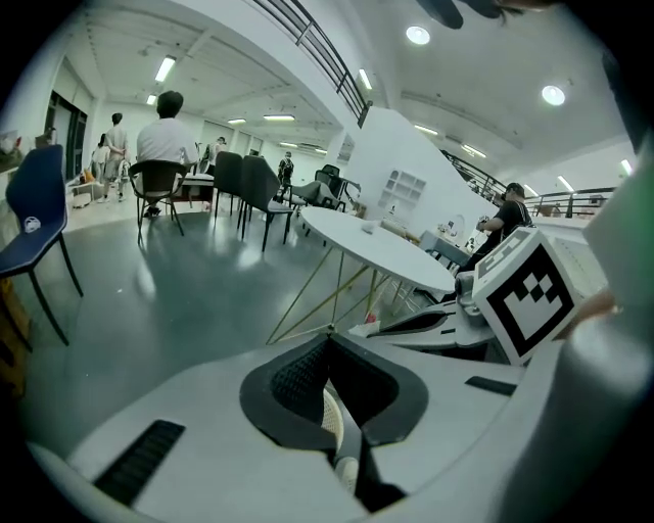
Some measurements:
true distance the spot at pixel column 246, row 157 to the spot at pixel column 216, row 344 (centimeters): 136
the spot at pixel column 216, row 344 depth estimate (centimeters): 58
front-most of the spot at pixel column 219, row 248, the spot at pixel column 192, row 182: spot at pixel column 219, row 248
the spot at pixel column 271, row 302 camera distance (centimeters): 96
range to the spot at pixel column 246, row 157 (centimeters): 108
